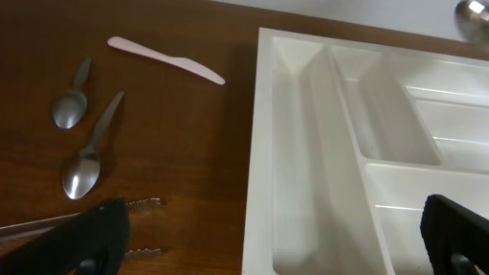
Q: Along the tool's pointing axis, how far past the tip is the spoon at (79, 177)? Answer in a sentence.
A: Projected onto the approach axis, the distance from the fingertips to the spoon at (79, 177) comes to 12.7 cm.
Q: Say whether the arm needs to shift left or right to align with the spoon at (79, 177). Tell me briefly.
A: Measured against the claw, the spoon at (79, 177) lies left.
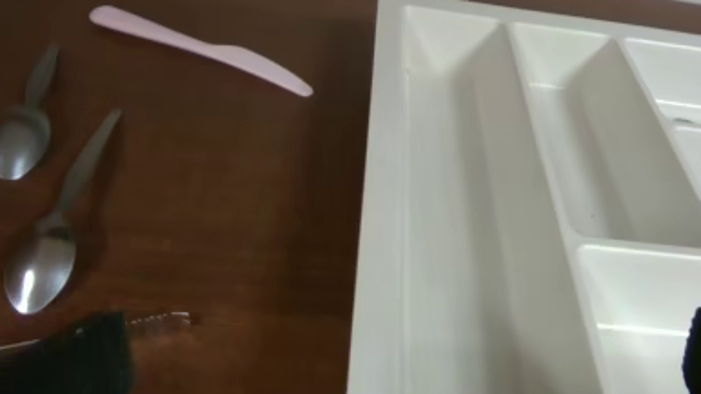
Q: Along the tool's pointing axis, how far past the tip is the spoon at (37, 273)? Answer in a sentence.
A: Projected onto the approach axis, the distance from the fingertips to the spoon at (37, 273) comes to 12.7 cm.
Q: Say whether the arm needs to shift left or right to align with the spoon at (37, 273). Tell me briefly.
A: Measured against the claw, the spoon at (37, 273) lies left.
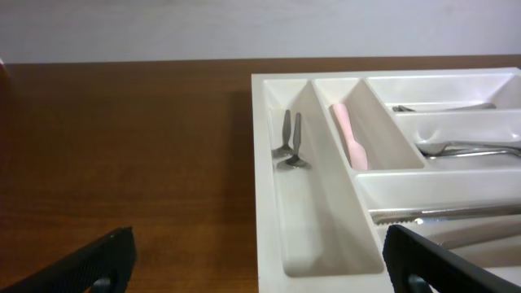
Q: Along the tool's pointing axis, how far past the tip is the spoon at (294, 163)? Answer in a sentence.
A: Projected onto the approach axis, the distance from the fingertips to the spoon at (294, 163) comes to 21.8 cm.
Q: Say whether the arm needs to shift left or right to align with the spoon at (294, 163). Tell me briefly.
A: Measured against the claw, the spoon at (294, 163) lies right.
